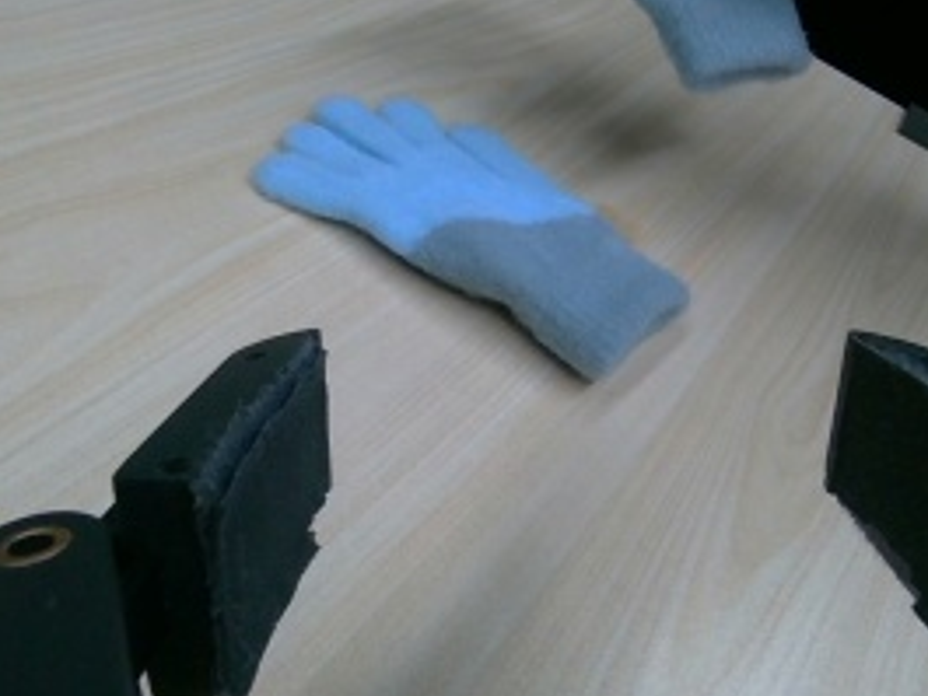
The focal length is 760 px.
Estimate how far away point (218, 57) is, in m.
0.269
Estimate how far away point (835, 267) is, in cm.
29.8
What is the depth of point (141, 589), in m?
0.066
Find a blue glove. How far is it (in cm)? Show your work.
Position in the image: (428, 183)
Edge pixels: (307, 122), (664, 324)
Size in the image = sqrt((664 - 307)^2 + (324 - 122)^2) = 410 px
True size: about 13.3 cm
Depth = focal length * true size / size in the image = 760 * 13.3 / 410 = 24.7 cm
